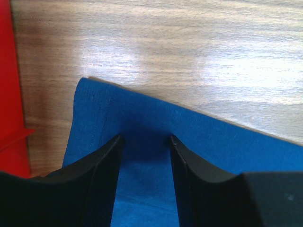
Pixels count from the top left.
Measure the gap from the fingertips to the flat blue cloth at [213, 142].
Approx. 2.2in.
